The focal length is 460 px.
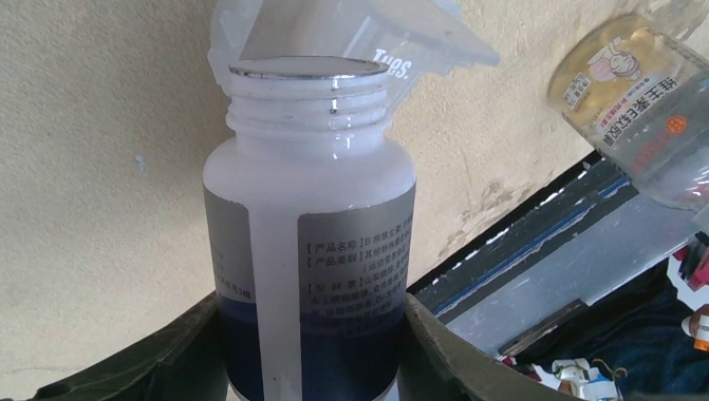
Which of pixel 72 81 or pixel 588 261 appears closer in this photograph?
pixel 72 81

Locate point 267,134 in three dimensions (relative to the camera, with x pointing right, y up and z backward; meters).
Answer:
(-0.017, 0.013, -0.091)

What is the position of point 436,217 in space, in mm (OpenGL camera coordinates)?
(48, -10, -270)

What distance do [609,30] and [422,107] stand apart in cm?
8.7

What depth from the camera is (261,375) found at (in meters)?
0.11

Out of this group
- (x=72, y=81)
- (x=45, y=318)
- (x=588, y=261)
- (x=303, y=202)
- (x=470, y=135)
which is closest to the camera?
(x=303, y=202)

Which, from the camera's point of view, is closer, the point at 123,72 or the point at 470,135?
the point at 123,72

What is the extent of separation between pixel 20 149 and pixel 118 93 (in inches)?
1.20

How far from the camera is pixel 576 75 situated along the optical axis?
20.1cm

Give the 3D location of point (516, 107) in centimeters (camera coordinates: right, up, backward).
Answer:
(7.5, 4.3, -21.7)

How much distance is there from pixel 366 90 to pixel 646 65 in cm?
14.9

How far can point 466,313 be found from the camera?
445 millimetres

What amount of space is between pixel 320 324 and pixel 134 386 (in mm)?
41

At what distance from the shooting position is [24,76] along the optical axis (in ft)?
0.34

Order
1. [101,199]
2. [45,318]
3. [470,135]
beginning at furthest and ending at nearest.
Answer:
[470,135]
[45,318]
[101,199]

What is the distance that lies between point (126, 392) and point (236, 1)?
93 millimetres

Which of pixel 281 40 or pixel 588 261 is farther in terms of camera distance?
pixel 588 261

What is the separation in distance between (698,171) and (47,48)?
21.0 centimetres

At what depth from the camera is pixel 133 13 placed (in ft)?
0.35

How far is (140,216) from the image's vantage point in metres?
0.16

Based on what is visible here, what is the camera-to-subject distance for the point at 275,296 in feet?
0.32

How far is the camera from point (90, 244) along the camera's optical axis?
15.6cm

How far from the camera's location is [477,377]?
3.10 inches
